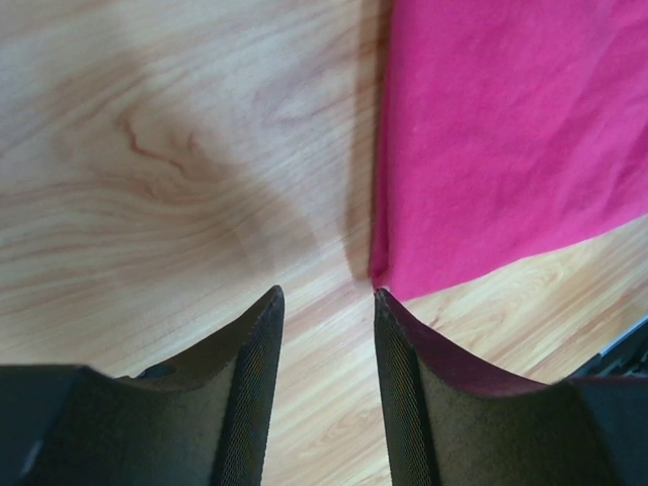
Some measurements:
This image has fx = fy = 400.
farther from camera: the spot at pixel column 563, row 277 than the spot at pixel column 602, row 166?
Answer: Yes
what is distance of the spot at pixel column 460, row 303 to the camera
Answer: 23.7 cm, roughly.
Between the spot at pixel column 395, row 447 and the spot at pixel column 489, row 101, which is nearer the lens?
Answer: The spot at pixel column 395, row 447 is closer to the camera.
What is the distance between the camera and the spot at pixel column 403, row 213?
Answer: Estimated at 15.6 cm.
